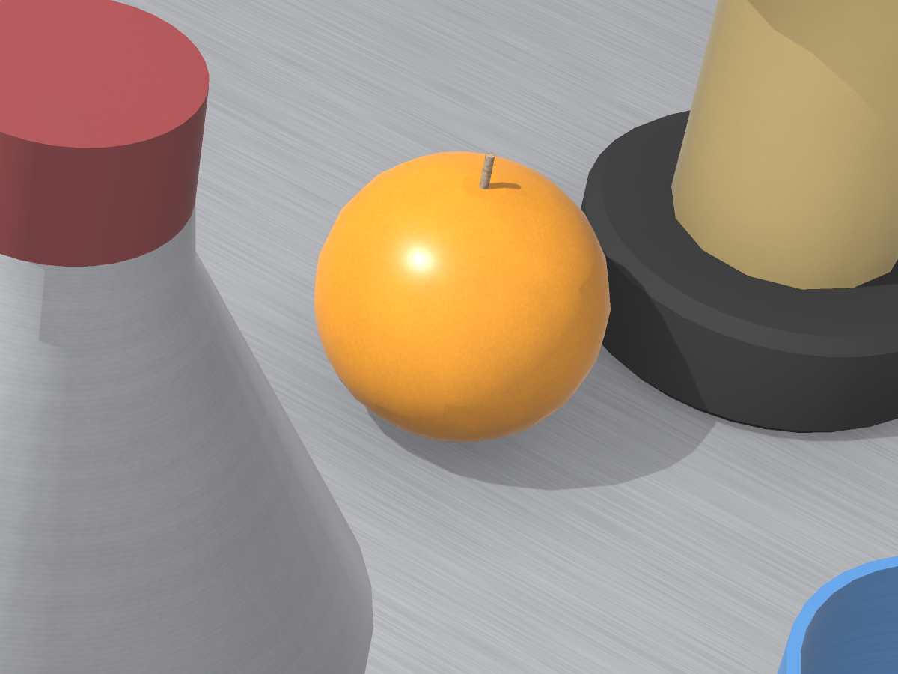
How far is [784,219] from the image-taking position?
2.457ft

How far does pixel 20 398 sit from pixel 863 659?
360 mm

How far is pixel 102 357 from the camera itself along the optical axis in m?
0.305

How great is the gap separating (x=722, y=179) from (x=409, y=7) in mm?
193

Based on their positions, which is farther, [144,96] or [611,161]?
[611,161]

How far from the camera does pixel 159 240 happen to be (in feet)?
0.992

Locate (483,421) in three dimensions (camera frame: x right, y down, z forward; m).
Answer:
(0.009, 0.022, 0.711)

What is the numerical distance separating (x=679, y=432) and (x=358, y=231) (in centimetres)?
11.5

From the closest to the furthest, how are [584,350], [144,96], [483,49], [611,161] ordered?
[144,96]
[584,350]
[611,161]
[483,49]

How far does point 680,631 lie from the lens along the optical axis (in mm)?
698

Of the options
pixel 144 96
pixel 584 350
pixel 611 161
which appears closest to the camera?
pixel 144 96

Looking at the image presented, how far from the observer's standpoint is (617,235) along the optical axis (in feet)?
2.519

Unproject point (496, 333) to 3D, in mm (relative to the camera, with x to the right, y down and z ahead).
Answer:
(12, -1, 695)

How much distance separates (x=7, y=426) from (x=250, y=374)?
0.035 m

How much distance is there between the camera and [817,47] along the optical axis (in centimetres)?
71.5

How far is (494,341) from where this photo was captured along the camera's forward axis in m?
0.695

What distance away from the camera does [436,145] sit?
2.790 ft

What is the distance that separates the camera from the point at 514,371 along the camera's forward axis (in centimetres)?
70.1

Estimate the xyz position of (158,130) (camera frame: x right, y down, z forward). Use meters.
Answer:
(-0.031, -0.022, 0.293)

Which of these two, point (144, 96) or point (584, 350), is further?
point (584, 350)

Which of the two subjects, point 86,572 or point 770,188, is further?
point 770,188

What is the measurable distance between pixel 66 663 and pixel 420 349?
39.0cm

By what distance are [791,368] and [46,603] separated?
461mm
